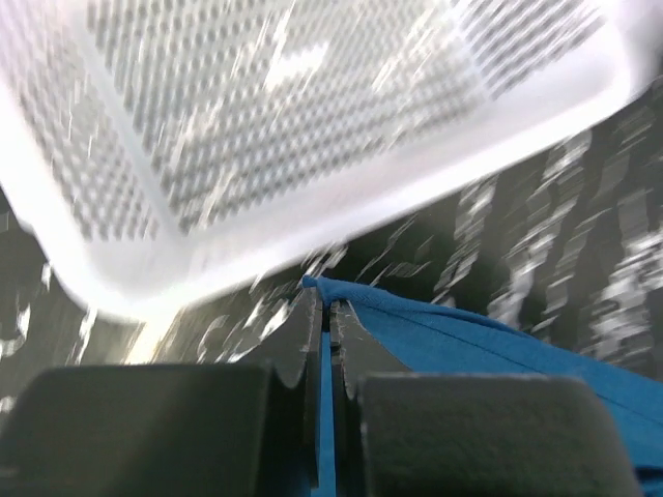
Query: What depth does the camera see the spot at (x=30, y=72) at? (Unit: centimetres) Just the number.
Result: 20.8
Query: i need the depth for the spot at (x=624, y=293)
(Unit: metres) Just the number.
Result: 0.361
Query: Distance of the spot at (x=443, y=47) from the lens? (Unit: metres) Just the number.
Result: 0.333
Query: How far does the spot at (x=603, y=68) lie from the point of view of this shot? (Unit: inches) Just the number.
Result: 9.8
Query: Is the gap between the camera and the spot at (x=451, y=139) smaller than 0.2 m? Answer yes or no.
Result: No
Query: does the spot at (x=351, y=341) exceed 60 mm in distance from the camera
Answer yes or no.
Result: Yes
